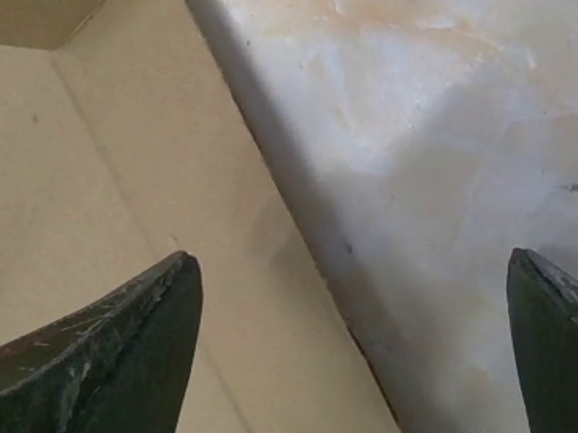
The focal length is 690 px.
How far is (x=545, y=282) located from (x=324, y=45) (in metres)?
0.074

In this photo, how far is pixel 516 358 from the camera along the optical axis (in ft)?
0.461

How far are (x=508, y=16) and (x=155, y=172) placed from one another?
10.0 cm

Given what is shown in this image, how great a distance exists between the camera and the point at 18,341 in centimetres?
10.1

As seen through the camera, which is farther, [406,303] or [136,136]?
[136,136]

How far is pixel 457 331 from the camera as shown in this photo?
15.9cm

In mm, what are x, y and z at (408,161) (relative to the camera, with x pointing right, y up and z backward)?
(27, 13, -155)

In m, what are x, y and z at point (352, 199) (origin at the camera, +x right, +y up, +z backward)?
(0.015, 0.004, -0.163)

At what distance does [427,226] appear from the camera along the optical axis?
6.15 inches

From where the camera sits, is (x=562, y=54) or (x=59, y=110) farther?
(x=59, y=110)

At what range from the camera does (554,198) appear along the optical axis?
0.141 m

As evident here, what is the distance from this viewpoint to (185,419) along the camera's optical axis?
202 mm

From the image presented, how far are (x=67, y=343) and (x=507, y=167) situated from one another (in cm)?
9.4

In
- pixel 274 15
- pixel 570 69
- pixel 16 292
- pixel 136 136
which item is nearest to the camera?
pixel 570 69

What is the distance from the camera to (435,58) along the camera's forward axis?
0.480 feet

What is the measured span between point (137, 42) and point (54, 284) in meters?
0.078

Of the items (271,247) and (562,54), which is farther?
(271,247)

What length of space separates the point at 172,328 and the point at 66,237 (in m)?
0.089

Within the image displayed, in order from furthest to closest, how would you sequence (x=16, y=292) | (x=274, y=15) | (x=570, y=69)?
(x=16, y=292)
(x=274, y=15)
(x=570, y=69)

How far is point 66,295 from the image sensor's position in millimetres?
212

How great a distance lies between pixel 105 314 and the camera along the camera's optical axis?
4.29 inches

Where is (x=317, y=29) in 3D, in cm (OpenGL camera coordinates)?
(0.7, 4.3, -15.7)

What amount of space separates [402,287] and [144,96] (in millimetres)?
83
